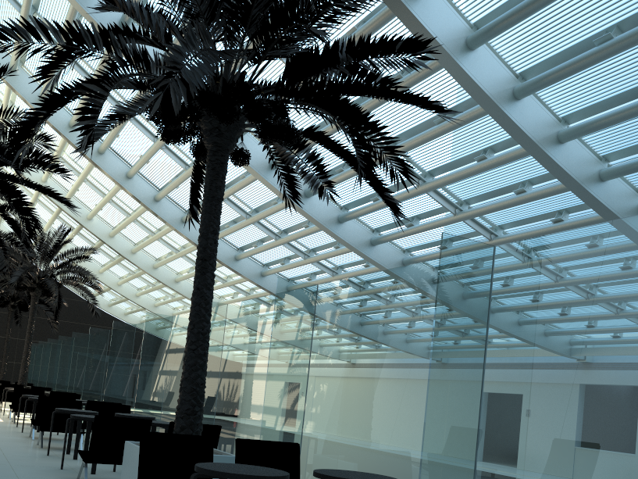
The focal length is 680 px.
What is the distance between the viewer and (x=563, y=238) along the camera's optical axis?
4767 mm

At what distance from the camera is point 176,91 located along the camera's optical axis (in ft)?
20.3

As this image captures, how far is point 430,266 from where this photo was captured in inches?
237

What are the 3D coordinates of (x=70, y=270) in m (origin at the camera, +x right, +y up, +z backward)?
(-9.23, -1.15, -25.26)

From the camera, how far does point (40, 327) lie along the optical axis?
34.8m

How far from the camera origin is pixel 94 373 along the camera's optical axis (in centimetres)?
1719

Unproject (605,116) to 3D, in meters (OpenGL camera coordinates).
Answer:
(3.72, 1.56, -9.35)

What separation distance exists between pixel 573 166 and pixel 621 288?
246 inches

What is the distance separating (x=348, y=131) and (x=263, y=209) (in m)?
10.3

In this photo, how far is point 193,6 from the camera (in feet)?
23.7

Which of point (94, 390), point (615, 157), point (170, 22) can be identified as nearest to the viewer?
point (170, 22)

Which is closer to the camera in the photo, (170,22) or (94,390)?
(170,22)

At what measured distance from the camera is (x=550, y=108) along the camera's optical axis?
1013cm

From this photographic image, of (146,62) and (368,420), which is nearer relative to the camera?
(368,420)

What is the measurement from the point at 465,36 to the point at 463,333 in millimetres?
5511

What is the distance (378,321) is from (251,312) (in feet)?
10.6

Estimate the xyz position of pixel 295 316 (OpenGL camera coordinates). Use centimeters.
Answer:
(-26, -85, -759)

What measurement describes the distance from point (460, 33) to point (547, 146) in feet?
6.48

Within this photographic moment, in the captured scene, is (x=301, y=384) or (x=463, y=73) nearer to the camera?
(x=301, y=384)

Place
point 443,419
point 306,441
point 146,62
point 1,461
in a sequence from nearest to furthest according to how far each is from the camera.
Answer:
point 443,419
point 306,441
point 146,62
point 1,461

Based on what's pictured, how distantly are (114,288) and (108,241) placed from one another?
6348 mm

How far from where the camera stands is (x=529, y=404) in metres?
4.65

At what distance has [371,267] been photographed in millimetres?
17061
